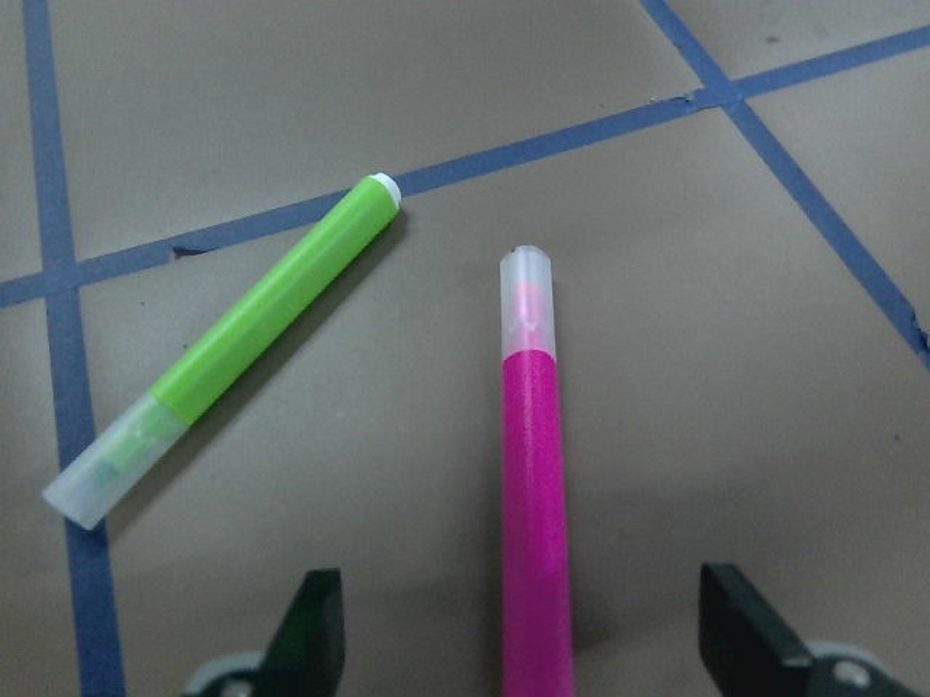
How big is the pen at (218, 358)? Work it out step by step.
True size ~ 13.2 cm
Endpoints: (64, 513), (395, 182)
Size in the image = sqrt((395 - 64)**2 + (513 - 182)**2) = 468 px
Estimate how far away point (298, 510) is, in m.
0.181
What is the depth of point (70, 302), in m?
0.213
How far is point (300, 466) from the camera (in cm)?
18.7
